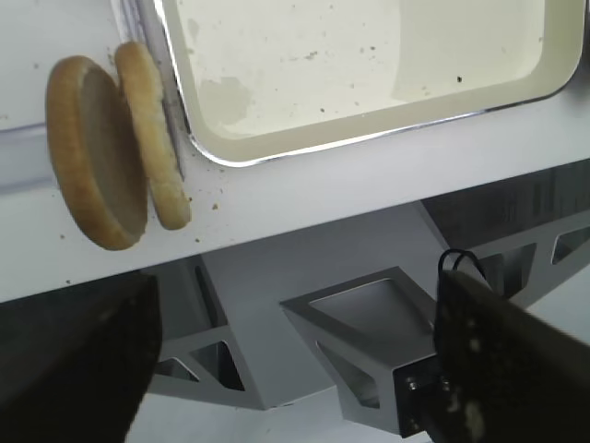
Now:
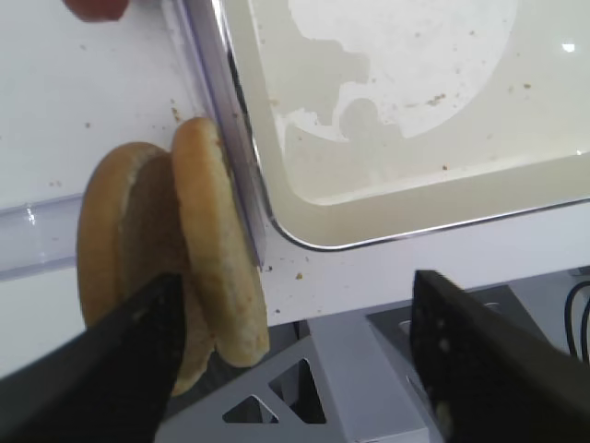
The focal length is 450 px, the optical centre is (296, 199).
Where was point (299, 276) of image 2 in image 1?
[215, 206]
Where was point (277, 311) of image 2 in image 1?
[197, 240]
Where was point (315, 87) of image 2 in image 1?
[221, 40]
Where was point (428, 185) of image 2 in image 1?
[311, 124]
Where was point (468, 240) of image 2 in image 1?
[345, 173]
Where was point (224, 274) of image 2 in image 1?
[158, 127]
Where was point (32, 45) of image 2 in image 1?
out of view
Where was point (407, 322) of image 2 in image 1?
[315, 300]
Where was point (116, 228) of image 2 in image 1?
[76, 93]
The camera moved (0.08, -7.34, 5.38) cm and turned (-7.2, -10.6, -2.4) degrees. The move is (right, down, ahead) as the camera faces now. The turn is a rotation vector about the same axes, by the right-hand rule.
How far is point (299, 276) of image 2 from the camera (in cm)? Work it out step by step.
Same point in image 1: (215, 206)
Lens distortion: small
Without the rotation = (215, 206) rotated by (7.2, 10.6, 2.4) degrees = (300, 148)
Parallax in y = 148 − 276 = -128 px
Pixels from centre = 148 − 199 = -51 px
Depth = (focal length × move down − pixels from centre × move ahead) ÷ parallax = (450 × (-7.34) − (-51) × 5.38) ÷ (-128) = (-3303 − (-274.38)) ÷ (-128) = -3028.62 ÷ (-128) = 23.7 cm
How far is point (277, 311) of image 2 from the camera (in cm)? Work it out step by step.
Same point in image 1: (197, 240)
Lens distortion: small
Without the rotation = (197, 240) rotated by (7.2, 10.6, 2.4) degrees = (282, 181)
Parallax in y = 181 − 311 = -130 px
Pixels from centre = 181 − 199 = -18 px
Depth = (focal length × move down − pixels from centre × move ahead) ÷ parallax = (450 × (-7.34) − (-18) × 5.38) ÷ (-130) = (-3303 − (-96.84)) ÷ (-130) = -3206.16 ÷ (-130) = 24.7 cm
